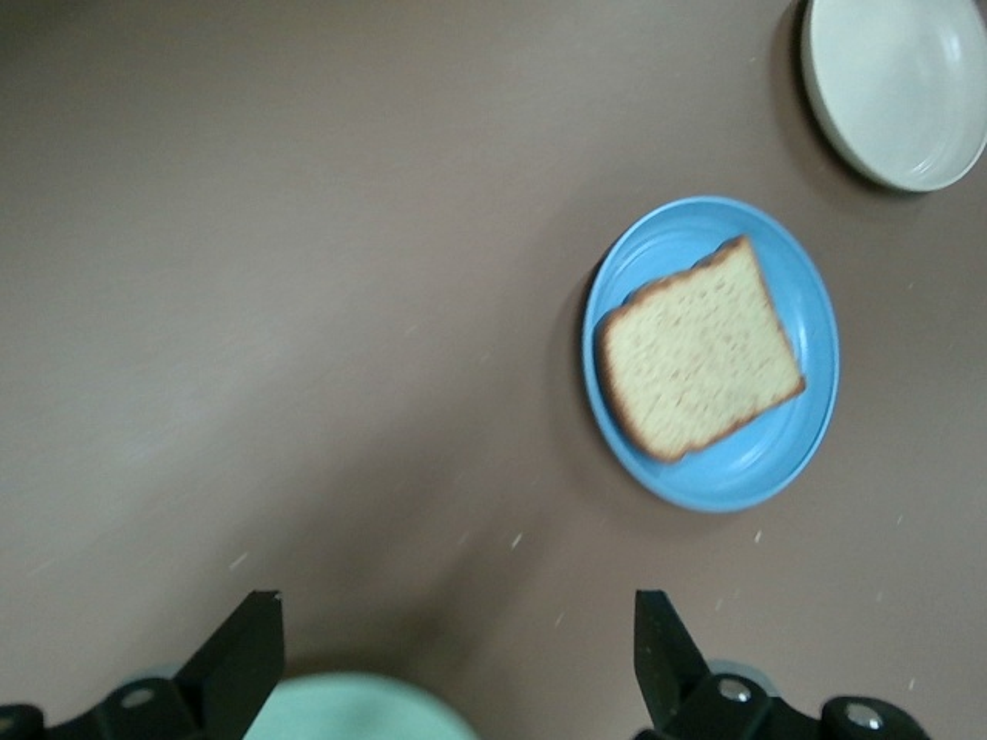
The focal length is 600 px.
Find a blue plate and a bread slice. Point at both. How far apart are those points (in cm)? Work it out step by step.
Blue plate: at (748, 466), depth ≈ 39.7 cm
Bread slice: at (694, 355), depth ≈ 37.5 cm
Difference in the image plane ≈ 8.5 cm
Depth difference = 39.7 - 37.5 = 2.2 cm
Distance = sqrt(difference in the image plane^2 + depth difference^2) = sqrt(8.5^2 + 2.2^2) = 8.8 cm
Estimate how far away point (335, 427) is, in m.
0.318
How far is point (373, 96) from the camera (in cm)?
33.6
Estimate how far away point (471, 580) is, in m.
0.339
